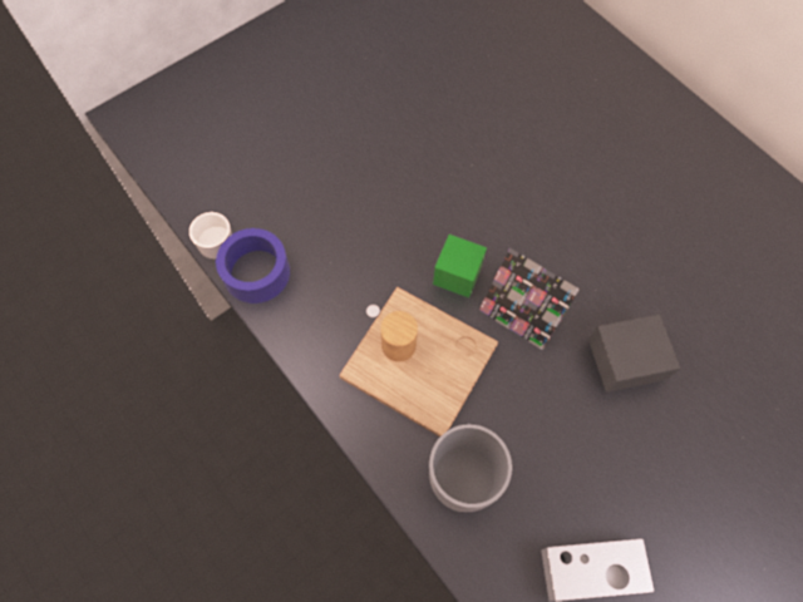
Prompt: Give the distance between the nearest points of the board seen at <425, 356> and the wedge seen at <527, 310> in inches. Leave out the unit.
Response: 1.3

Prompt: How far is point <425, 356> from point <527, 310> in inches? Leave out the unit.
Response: 6.2

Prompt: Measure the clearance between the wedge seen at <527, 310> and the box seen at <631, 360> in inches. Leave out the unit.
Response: 1.9

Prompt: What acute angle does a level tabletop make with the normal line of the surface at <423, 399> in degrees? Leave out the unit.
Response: 90

